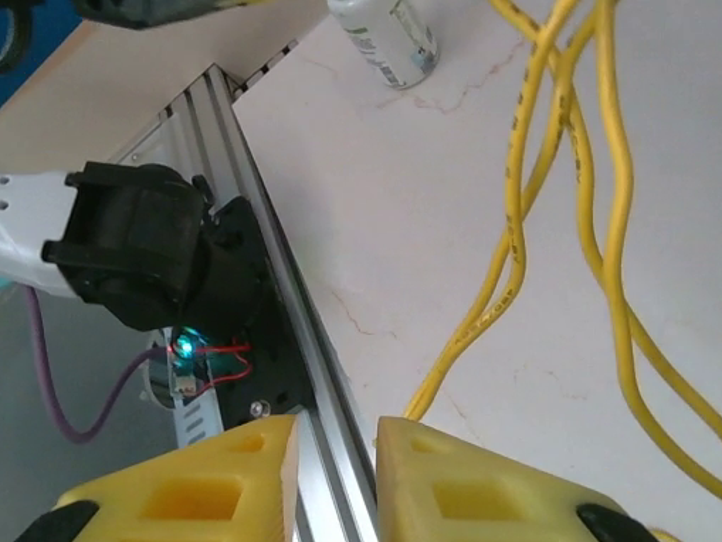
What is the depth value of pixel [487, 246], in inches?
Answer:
About 13.1 inches from the camera.
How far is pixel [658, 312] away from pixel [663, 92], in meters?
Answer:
About 0.128 meters apart.
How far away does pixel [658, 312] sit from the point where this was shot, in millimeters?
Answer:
It's 272 millimeters away.
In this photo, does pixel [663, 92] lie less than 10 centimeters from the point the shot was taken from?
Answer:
no
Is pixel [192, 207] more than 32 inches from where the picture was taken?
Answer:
no
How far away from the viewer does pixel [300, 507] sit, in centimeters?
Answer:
I'd estimate 33.4 centimeters.
